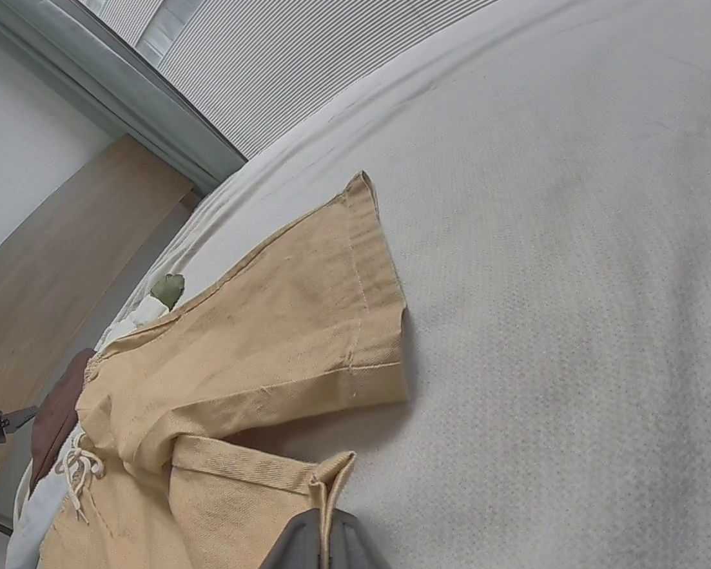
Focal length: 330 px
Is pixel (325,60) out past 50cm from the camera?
yes
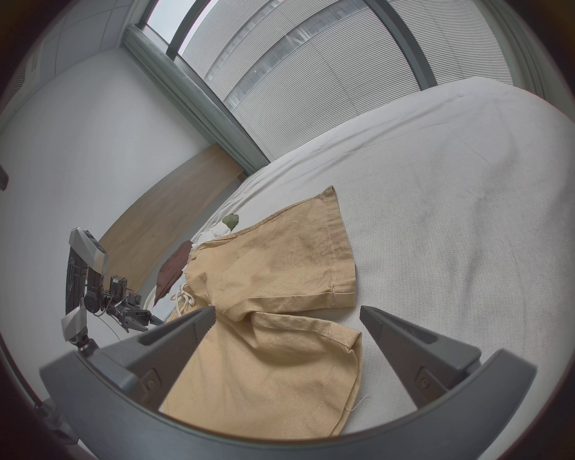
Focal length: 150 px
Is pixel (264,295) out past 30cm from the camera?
no
